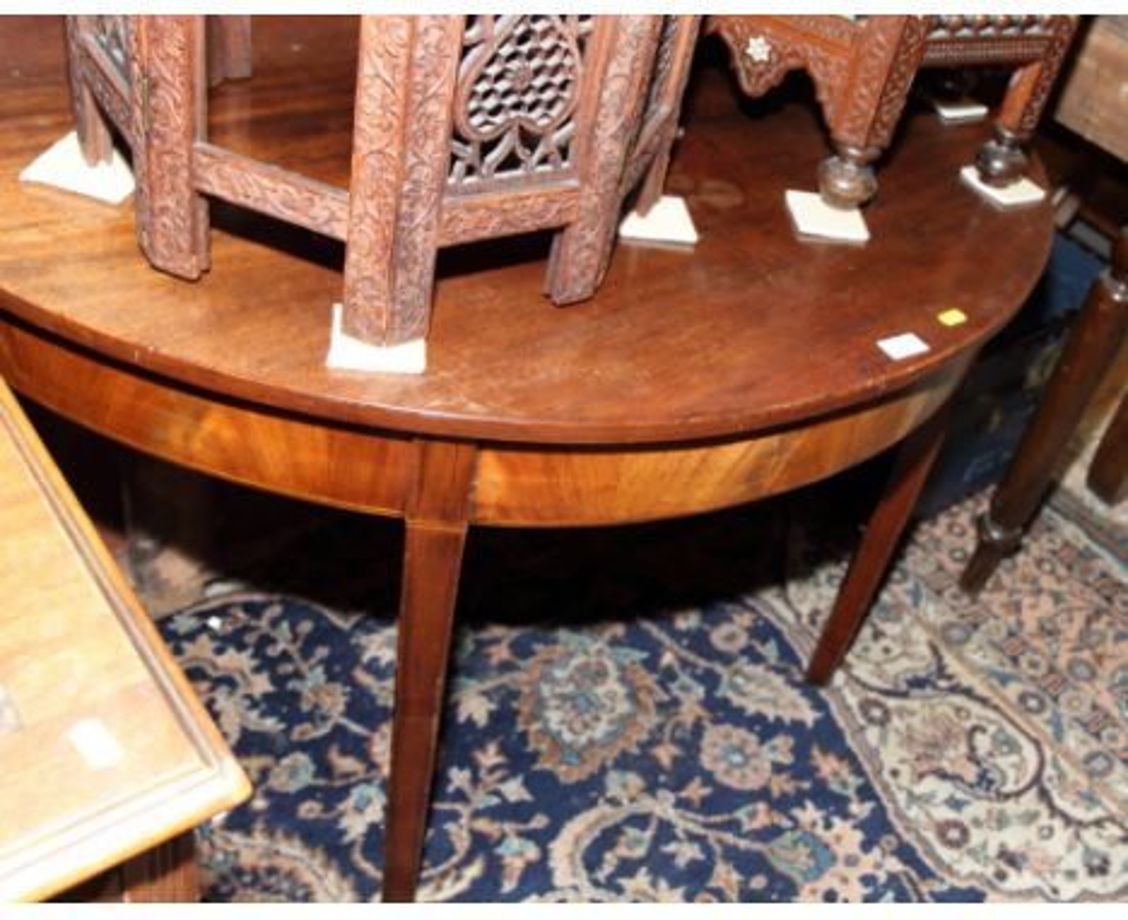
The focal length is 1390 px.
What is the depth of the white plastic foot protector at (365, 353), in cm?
87.5
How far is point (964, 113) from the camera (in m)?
1.288
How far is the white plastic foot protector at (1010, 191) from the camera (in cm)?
117.8
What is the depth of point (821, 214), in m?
1.096
